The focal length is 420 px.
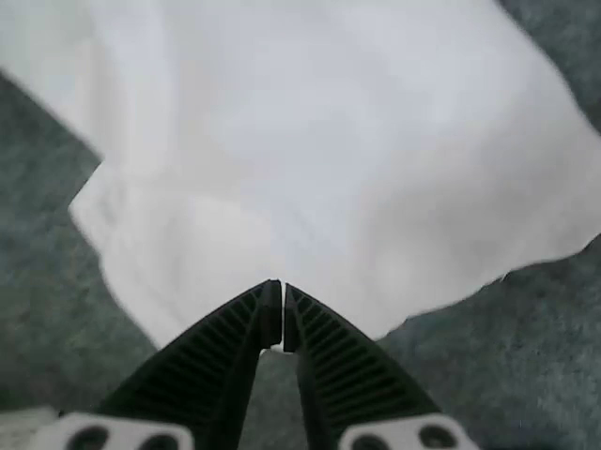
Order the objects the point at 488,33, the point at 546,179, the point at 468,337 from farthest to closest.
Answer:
1. the point at 468,337
2. the point at 546,179
3. the point at 488,33

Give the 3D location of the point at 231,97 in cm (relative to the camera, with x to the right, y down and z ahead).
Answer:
(-3.1, -5.1, 17.0)

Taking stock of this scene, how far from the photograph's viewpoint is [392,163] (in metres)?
0.18

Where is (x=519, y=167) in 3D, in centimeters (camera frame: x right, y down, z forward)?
(8.9, -2.5, 18.1)

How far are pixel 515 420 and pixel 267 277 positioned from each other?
0.17 meters

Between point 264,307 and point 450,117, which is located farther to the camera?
point 450,117

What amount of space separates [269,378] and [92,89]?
16.7 centimetres

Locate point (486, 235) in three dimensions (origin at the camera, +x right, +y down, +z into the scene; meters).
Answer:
(0.081, 0.005, 0.195)

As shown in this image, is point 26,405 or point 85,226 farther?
point 26,405

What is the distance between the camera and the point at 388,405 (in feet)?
0.28

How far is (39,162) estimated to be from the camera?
18.3 cm

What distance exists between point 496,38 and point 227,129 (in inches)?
4.31

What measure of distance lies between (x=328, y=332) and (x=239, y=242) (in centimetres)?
10.0

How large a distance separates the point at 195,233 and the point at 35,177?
0.238 feet

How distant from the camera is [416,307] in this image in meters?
0.21

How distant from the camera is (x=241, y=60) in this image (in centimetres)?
16.4

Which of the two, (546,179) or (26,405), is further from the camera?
(26,405)

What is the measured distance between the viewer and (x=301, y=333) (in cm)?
10.9

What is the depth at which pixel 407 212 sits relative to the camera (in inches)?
7.51

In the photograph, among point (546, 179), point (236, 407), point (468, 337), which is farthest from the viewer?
point (468, 337)

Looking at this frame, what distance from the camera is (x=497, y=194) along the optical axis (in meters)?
0.19

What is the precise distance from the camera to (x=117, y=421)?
75 millimetres

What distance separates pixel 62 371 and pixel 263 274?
0.13 meters
